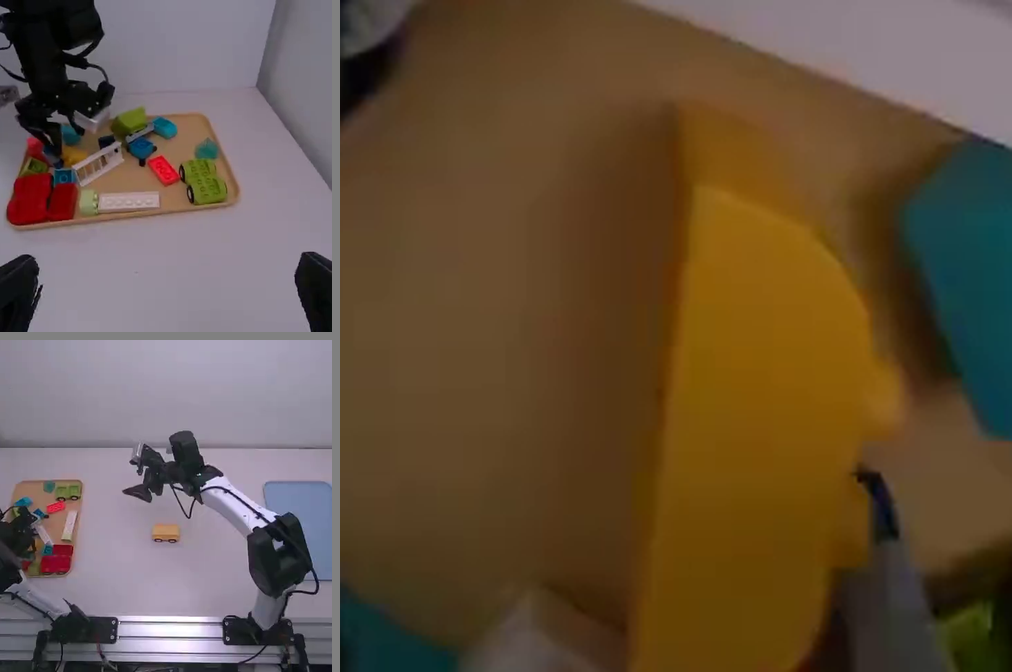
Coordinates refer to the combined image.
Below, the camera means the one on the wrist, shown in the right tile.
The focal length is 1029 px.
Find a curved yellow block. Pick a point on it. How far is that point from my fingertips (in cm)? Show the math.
Where the fingertips would meet: pixel (675, 602), depth ≈ 9.5 cm
Curved yellow block: pixel (751, 442), depth ≈ 10.1 cm
Ahead = object depth - fingertip depth = 10.1 - 9.5 = 0.6 cm
Right of the fingertips ≈ 0.8 cm
Down from the fingertips ≈ -1.4 cm
Distance = √(ahead² + right² + down²) = √(0.6² + 0.8² + (-1.4)²) = 1.7 cm
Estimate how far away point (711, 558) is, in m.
0.106
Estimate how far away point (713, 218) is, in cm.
9.3
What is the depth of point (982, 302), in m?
0.114
